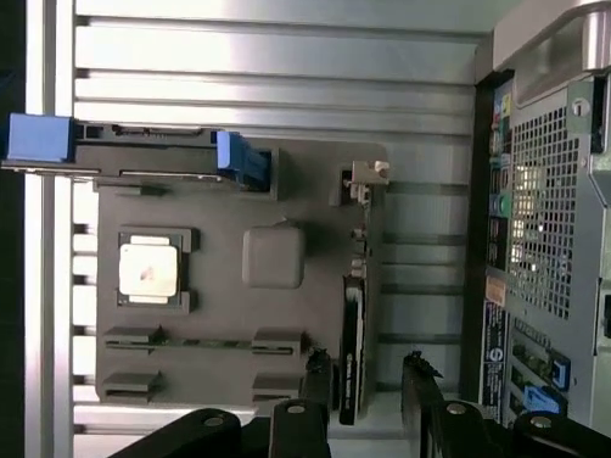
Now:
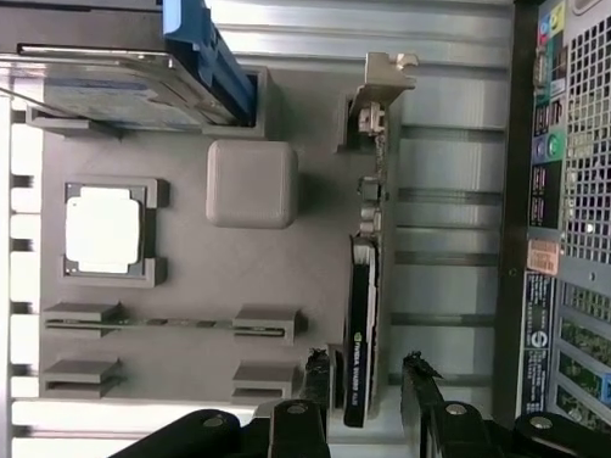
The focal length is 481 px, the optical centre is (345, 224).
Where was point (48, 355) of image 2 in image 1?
[105, 369]
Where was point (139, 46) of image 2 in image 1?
[199, 171]
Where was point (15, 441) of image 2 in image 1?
[75, 437]
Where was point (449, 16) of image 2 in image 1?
[424, 94]
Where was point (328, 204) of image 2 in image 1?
[326, 246]
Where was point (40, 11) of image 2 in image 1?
[134, 149]
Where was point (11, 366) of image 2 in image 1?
[73, 376]
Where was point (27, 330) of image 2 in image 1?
[86, 348]
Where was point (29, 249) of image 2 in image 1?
[87, 283]
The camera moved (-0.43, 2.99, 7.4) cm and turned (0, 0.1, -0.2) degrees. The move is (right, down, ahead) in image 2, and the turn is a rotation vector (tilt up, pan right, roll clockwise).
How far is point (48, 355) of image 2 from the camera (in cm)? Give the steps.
Same point in image 1: (105, 369)
Lens distortion: small
Corrected for the turn = (105, 369) rotated by (0, -0.1, 0.2) degrees = (103, 368)
Shift in x = 103 − 48 = 55 px
Pixels from centre = 103 − 345 = -242 px
Depth = (focal length × move right − pixels from centre × move ahead) / shift = (481 × (-0.43) − (-242) × 7.4) / 55 = (-206.83 − (-1790.8)) / 55 = 1583.97 / 55 = 28.8 cm
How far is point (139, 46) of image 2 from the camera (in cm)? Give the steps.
Same point in image 1: (199, 171)
Lens distortion: small
Corrected for the turn = (199, 171) rotated by (0, -0.1, 0.2) degrees = (198, 170)
Shift in y = 170 − 46 = 124 px
Pixels from centre = 170 − 224 = -54 px
Depth = (focal length × move down − pixels from centre × move ahead) / shift = (481 × 2.99 − (-54) × 7.4) / 124 = (1438.19 − (-399.6)) / 124 = 1837.79 / 124 = 14.8 cm
